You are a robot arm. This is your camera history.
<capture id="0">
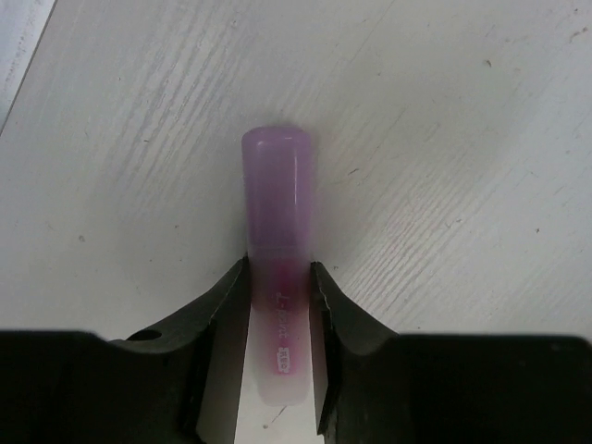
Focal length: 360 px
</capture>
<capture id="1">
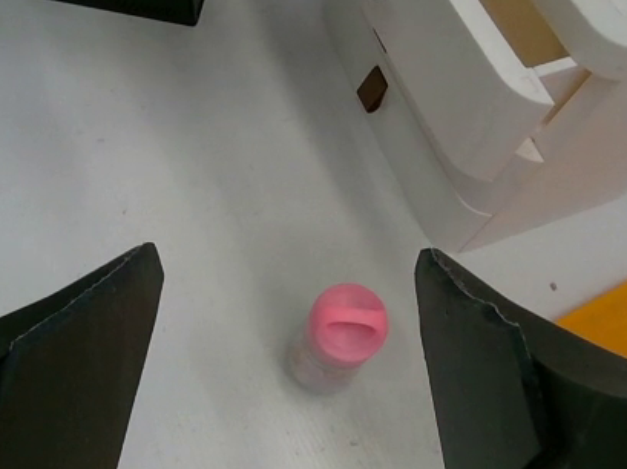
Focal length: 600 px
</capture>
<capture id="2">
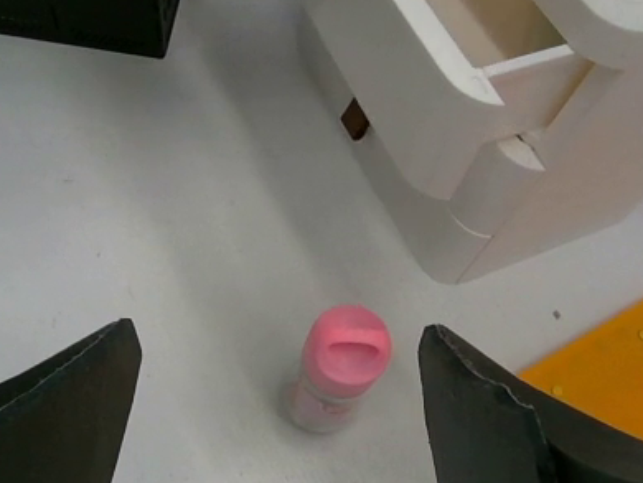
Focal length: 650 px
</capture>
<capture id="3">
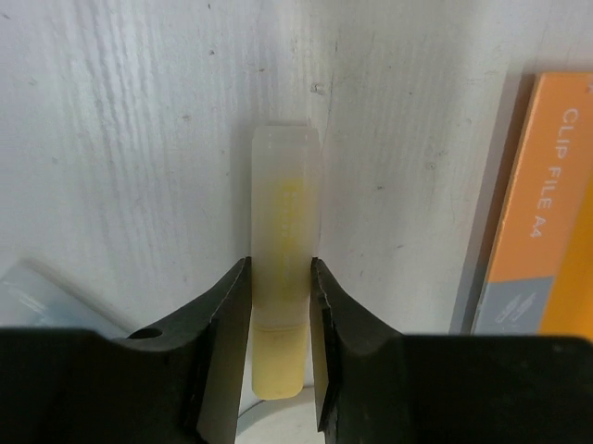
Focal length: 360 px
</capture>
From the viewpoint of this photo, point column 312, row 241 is fourteen centimetres away.
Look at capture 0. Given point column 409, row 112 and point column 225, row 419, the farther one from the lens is point column 409, row 112.
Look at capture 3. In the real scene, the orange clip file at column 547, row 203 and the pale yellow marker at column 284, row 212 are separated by eleven centimetres, point to point.
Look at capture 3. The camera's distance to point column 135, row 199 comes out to fourteen centimetres.
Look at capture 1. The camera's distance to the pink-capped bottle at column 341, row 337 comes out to thirty-one centimetres.
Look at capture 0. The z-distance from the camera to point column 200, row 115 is thirteen centimetres.
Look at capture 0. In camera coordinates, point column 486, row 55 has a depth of thirteen centimetres.
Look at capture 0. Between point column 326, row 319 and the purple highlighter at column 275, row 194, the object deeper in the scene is the purple highlighter at column 275, row 194.
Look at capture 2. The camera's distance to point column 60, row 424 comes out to ten centimetres.
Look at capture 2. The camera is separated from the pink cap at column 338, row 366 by thirty-one centimetres.
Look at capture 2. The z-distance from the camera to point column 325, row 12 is thirty-five centimetres.
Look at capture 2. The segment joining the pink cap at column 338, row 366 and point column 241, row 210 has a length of twenty-one centimetres.
